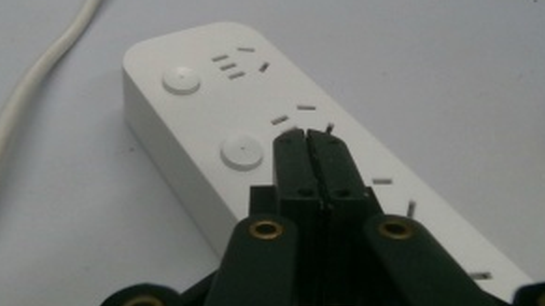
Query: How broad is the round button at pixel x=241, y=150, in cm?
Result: 1.4
